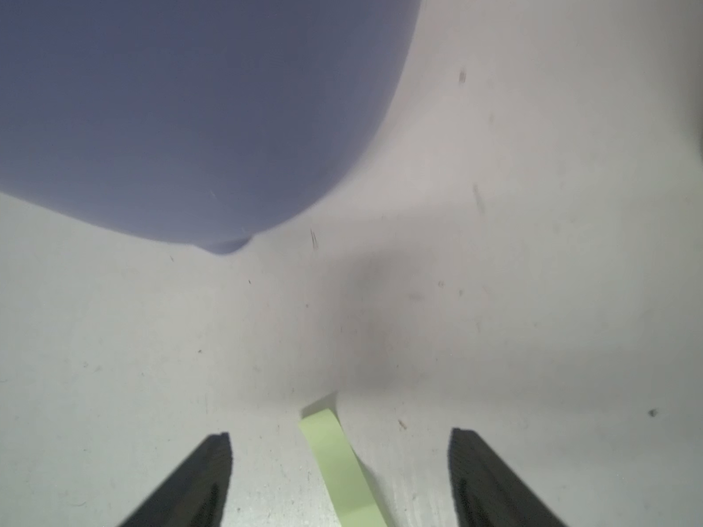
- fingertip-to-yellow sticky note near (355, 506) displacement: Right 1.4 centimetres; down 7.2 centimetres; forward 2.0 centimetres.
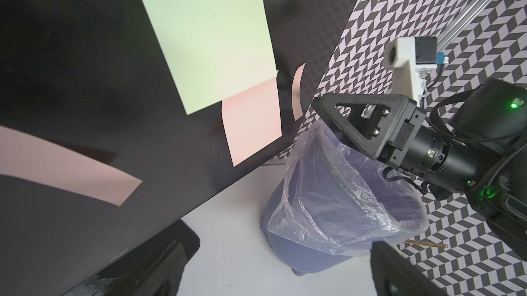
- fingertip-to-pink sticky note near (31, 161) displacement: Left 10.1 centimetres; up 3.7 centimetres; forward 1.0 centimetres.
